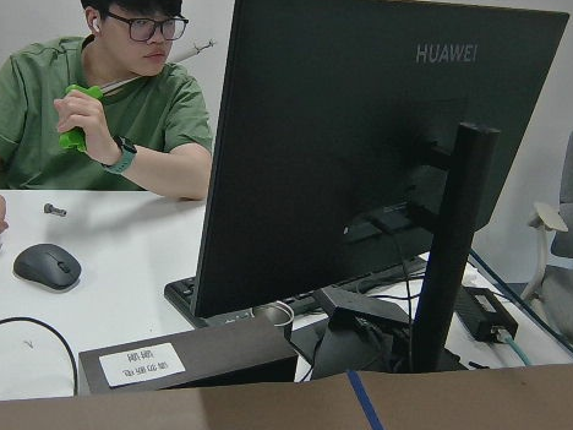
Q1. Would a person carrying the cup over to the small white label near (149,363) have to move it toward the right or the left side of the photo?
A1. Left.

Q2. Horizontal direction for moving the mouse to the small white label? (left/right)
A2. Right.

Q3. Does the mouse measure narrower than 9.9 cm?
A3. Yes.

Q4. On the screen, to get to the mouse, which vertical direction does the small white label need to take?
A4. Up.

